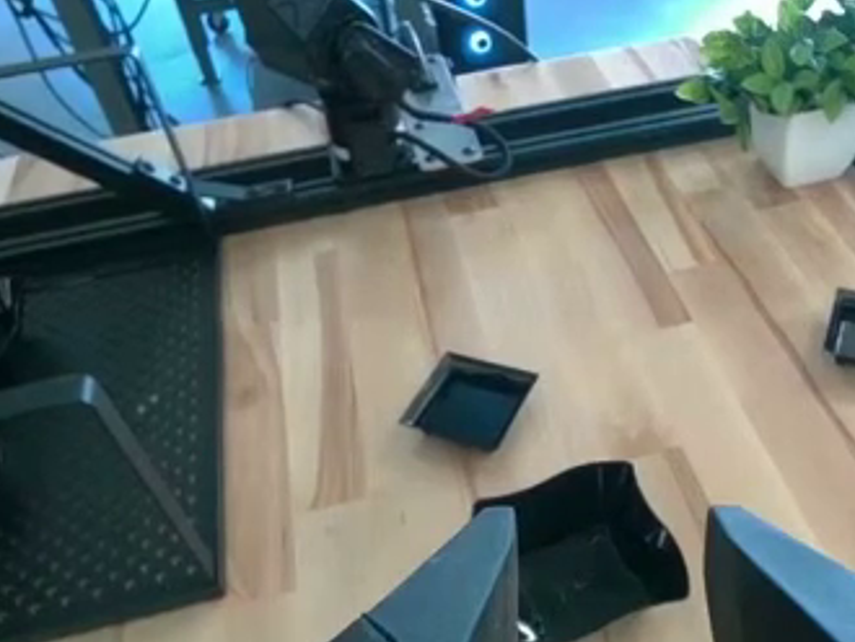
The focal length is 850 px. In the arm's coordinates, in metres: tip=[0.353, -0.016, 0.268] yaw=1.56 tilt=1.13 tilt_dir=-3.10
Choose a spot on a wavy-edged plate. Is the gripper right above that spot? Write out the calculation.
Wavy-edged plate: pixel (594, 557)
Where the gripper would land: below the picture
Gap right in the picture ≈ -0.019 m
Gap up in the picture ≈ 0.182 m
Picture right, in the arm's axes = (cos(yaw), sin(yaw)) = (cos(1.56), sin(1.56)) = (0.011, 1.000)
Picture up, in the arm's axes = (-sin(yaw), cos(yaw)) = (-1.000, 0.011)
Move = gap right · picture right + gap up · picture up = -0.019 · (0.011, 1.000) + 0.182 · (-1.000, 0.011) = (-0.182, -0.017) m
New position = tip + move = (0.353, -0.016) + (-0.182, -0.017) = (0.171, -0.033) m
Length of the move = √((-0.182)² + (-0.017)²) = 0.183 m
Lined up (within 0.02 m)? 0.183 ≥ 0.02, so no
